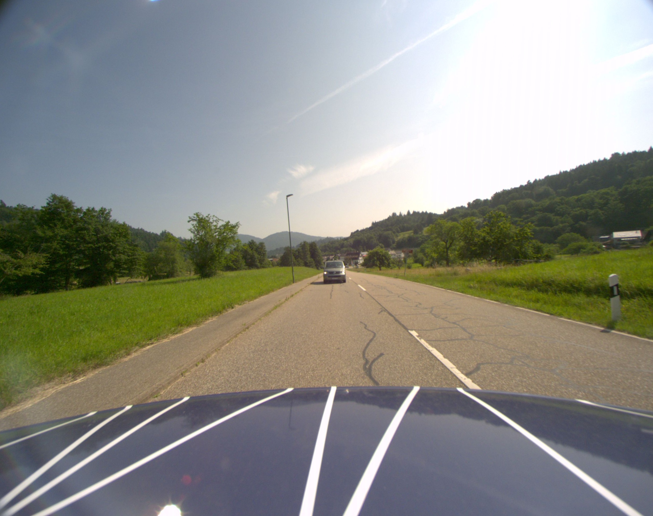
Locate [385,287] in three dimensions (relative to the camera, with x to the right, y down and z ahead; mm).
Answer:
(3782, 1890, 15465)

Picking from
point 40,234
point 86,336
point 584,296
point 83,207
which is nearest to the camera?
point 86,336

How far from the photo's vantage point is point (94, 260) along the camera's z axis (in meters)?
43.8

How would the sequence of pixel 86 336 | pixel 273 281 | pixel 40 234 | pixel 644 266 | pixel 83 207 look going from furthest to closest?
pixel 83 207, pixel 40 234, pixel 273 281, pixel 644 266, pixel 86 336

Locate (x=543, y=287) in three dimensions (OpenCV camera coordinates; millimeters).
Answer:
(7927, 1093, 8624)

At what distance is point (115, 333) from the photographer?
19.5 ft

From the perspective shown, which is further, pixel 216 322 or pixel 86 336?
pixel 216 322

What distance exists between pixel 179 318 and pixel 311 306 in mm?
4381

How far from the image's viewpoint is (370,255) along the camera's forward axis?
59819 millimetres

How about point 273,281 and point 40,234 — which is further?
point 40,234

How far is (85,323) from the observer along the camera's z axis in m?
6.99

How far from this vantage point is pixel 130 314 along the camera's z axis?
7.98 metres

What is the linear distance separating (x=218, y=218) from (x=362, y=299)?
2035cm

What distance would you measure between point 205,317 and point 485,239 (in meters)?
39.4

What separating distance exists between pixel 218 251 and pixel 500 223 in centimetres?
3812

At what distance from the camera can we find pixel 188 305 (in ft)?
32.2

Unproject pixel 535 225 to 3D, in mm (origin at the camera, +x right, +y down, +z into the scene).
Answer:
(28877, -4430, 32860)

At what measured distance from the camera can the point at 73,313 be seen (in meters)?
9.01

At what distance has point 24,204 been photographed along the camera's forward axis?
42404 millimetres

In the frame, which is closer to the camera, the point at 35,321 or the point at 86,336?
the point at 86,336

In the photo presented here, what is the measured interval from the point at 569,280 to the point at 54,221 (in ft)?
212

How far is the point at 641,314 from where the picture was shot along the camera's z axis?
17.5 feet

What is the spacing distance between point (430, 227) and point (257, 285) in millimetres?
39030
